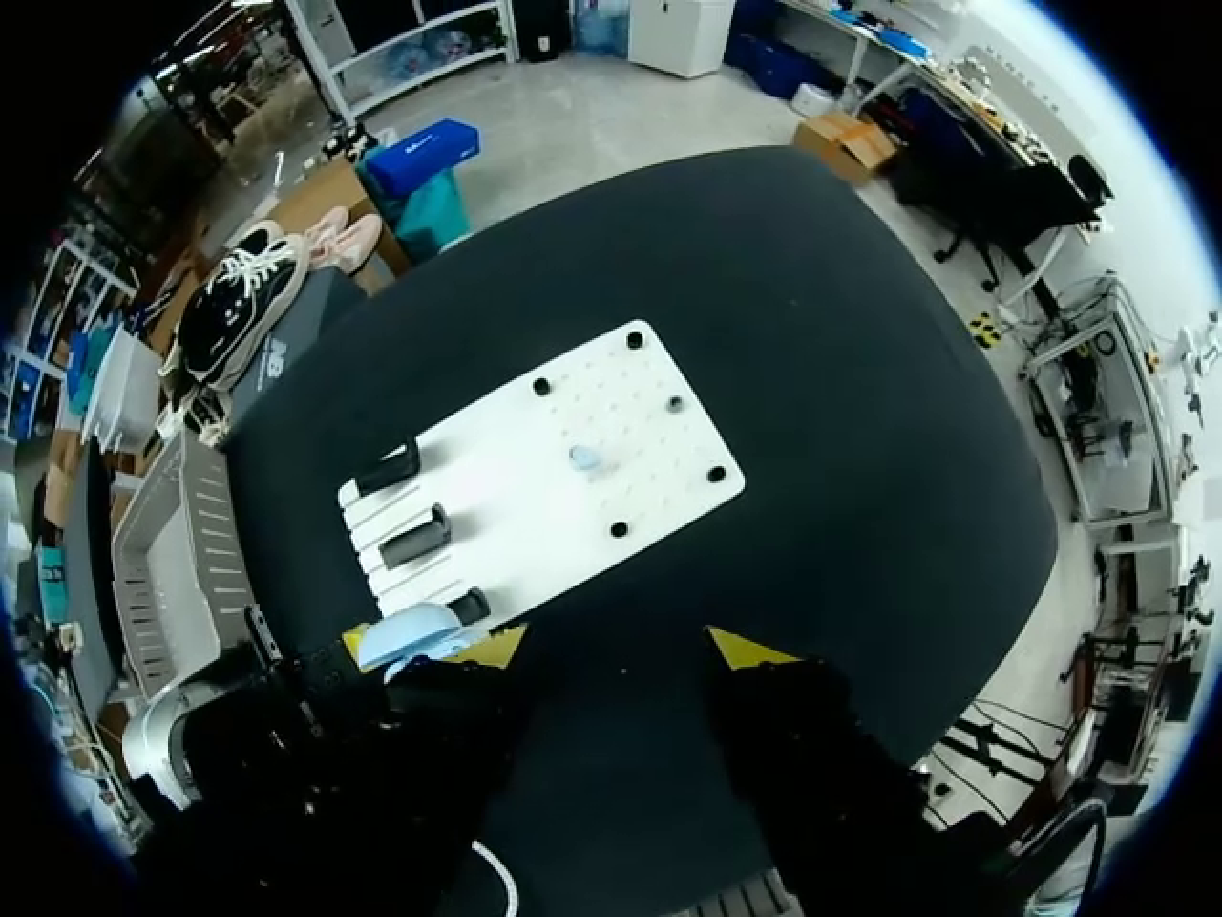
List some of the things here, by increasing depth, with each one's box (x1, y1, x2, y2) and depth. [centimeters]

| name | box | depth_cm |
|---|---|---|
| white perforated board | [338, 321, 747, 630] | 26.0 |
| pink sneaker | [311, 214, 384, 275] | 56.6 |
| pink sneaker | [302, 206, 349, 267] | 58.5 |

